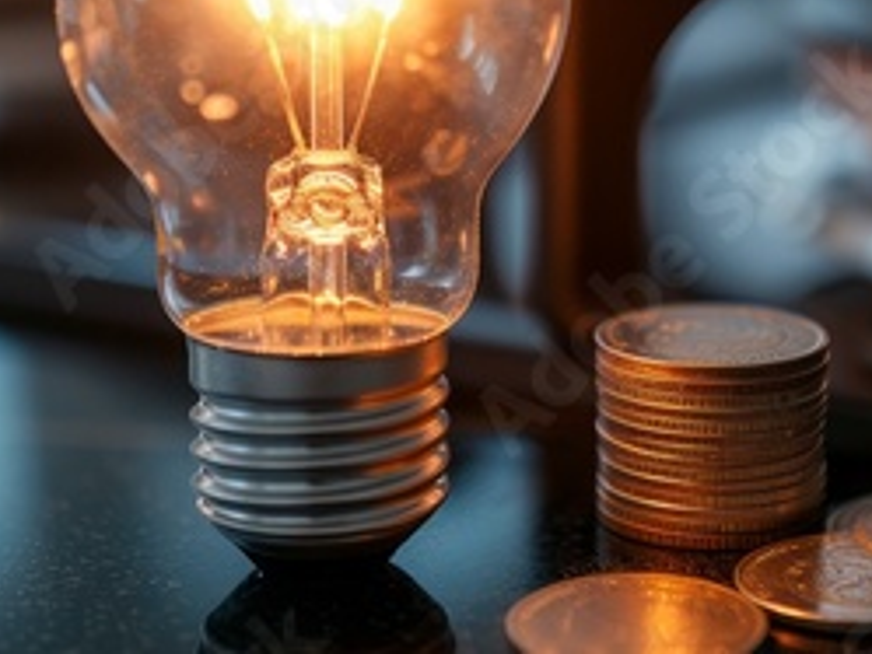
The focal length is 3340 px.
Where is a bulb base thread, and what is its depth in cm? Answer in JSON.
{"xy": [320, 449], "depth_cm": 33.4}
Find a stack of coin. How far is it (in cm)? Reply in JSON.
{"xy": [712, 424], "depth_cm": 35.3}
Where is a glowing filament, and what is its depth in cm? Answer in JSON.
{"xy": [323, 5], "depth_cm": 35.2}
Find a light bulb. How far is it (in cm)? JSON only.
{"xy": [316, 106], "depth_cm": 35.3}
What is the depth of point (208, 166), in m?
0.353
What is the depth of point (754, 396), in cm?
35.3
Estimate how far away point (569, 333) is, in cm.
41.5
